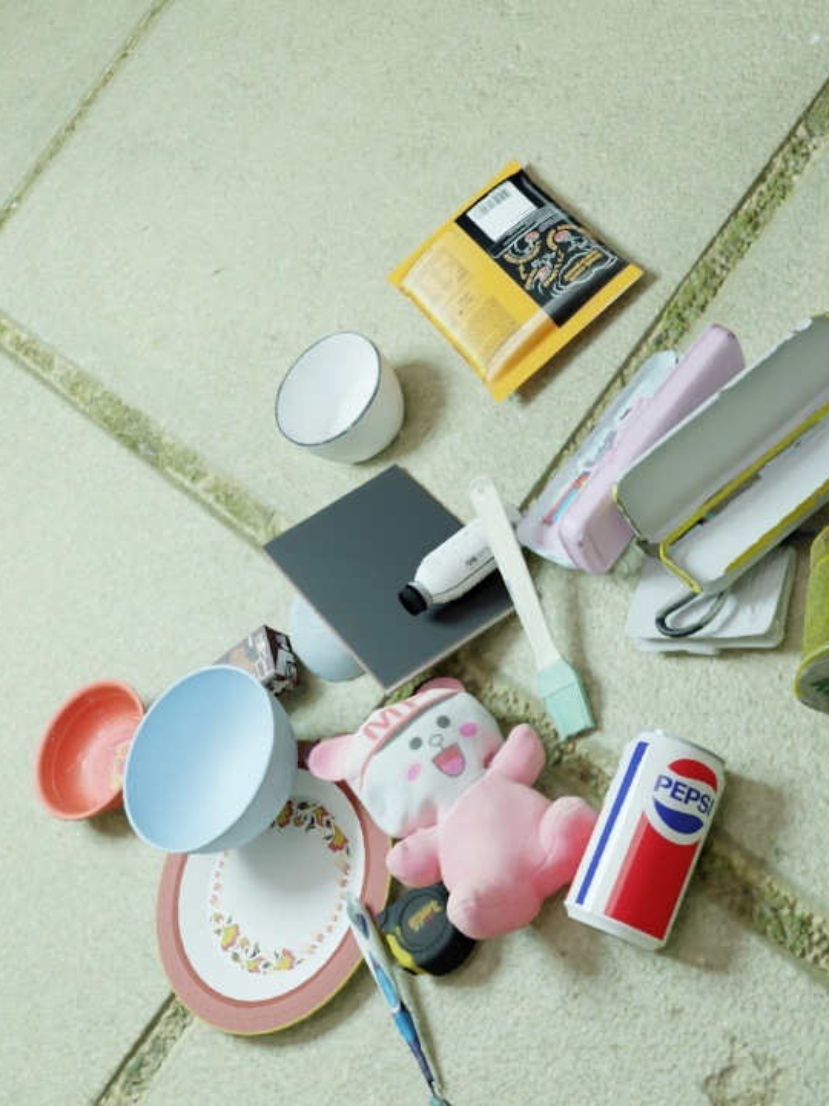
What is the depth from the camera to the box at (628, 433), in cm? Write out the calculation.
Edges: (729, 330), (547, 559)
Physical span across the line of sight ≈ 21.9 cm
Span in pixels = sqrt((729 - 547)^2 + (559 - 330)^2) = 293 px
Focal length ≈ 1410 px
Depth = focal length * physical span / span in pixels = 1410 * 21.9 / 293 = 105.4 cm
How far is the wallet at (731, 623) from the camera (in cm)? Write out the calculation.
Edges: (628, 610), (789, 596)
Physical span across the line of sight ≈ 11.5 cm
Span in pixels = sqrt((789 - 628)^2 + (610 - 596)^2) = 162 px
Depth = focal length * physical span / span in pixels = 1410 * 11.5 / 162 = 100.1 cm
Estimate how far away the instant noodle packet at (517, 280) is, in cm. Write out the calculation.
Edges: (446, 338), (577, 219)
Physical span across the line of sight ≈ 15.6 cm
Span in pixels = sqrt((577 - 446)^2 + (338 - 219)^2) = 177 px
Depth = focal length * physical span / span in pixels = 1410 * 15.6 / 177 = 124.3 cm
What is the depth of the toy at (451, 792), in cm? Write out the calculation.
Edges: (375, 710), (537, 915)
Physical span across the line of sight ≈ 18.7 cm
Span in pixels = sqrt((537 - 375)^2 + (915 - 710)^2) = 261 px
Depth = focal length * physical span / span in pixels = 1410 * 18.7 / 261 = 101.0 cm
